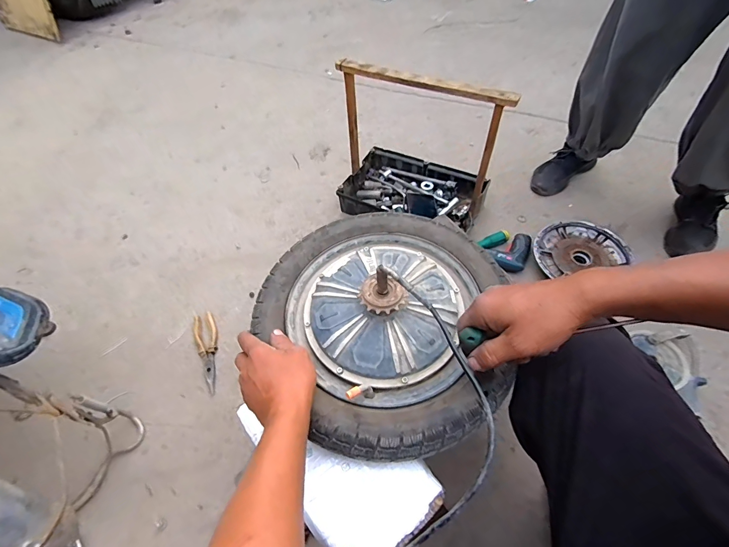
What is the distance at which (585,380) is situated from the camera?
40.2 centimetres

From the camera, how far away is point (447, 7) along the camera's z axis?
1.80 metres

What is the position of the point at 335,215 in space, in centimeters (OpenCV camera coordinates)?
(-8.4, -16.7, 108.1)

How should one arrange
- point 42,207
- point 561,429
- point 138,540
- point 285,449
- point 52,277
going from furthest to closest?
point 42,207
point 52,277
point 138,540
point 561,429
point 285,449

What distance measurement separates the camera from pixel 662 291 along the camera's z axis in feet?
1.01

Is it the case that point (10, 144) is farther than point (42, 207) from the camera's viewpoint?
Yes

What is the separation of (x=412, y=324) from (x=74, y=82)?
1.90 meters

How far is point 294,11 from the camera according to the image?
5.678ft

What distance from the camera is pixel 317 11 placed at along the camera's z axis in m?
1.77

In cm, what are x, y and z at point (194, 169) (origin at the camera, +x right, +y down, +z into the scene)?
(-55.1, -33.9, 120.7)

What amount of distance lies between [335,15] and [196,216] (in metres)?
1.31

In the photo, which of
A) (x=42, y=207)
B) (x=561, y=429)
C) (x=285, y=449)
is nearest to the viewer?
(x=285, y=449)

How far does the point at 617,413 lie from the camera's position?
387mm

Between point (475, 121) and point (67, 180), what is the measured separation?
132.8 cm

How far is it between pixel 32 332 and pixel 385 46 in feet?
5.83

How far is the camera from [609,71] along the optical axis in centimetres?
78.1

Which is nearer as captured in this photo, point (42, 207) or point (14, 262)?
point (14, 262)

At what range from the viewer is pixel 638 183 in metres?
1.05

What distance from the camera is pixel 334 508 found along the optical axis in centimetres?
42.8

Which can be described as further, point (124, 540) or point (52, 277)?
point (52, 277)

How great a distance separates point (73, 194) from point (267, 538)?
130.3cm

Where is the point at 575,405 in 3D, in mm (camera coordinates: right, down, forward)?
(229, 143, 403)

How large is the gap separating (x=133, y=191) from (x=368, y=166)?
2.423 ft
